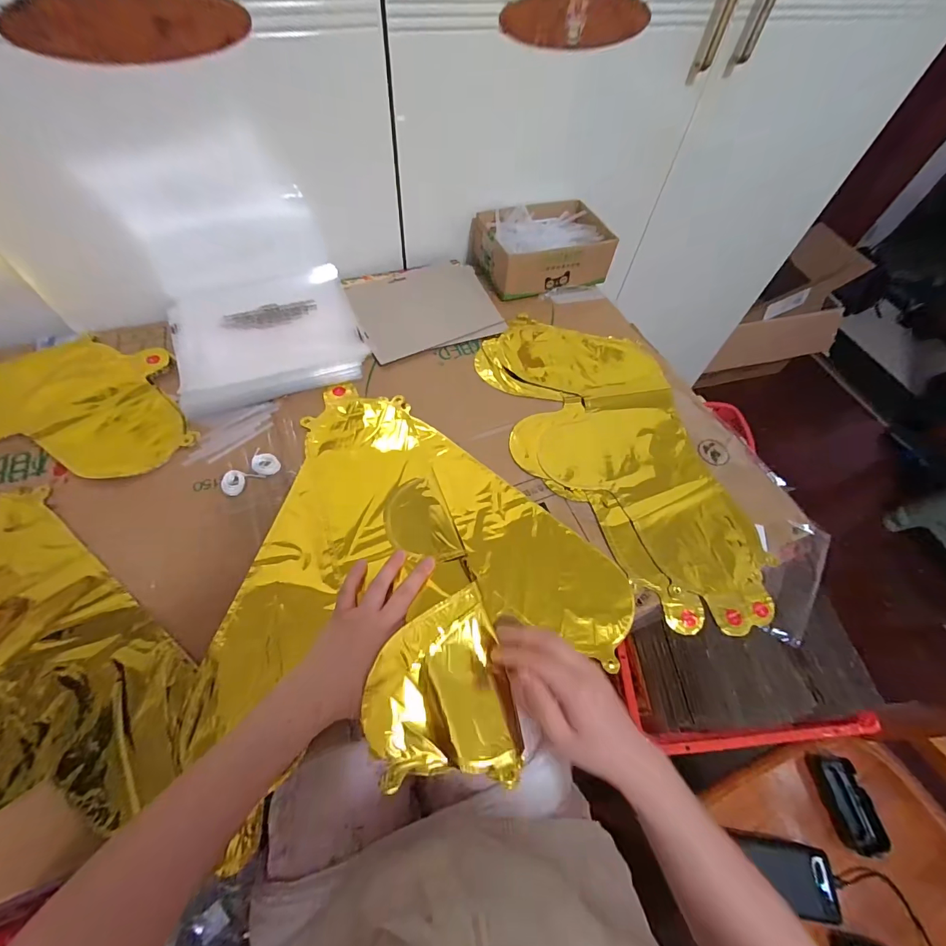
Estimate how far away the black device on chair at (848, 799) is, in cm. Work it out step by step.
Edges: (824, 754), (874, 857)
Real span ≈ 16.6 cm
Apparent span = sqrt((874 - 824)^2 + (857 - 754)^2) = 114 px
Focal length ≈ 410 px
Distance from the camera = focal length * real span / apparent span = 410 * 16.6 / 114 = 59.7 cm
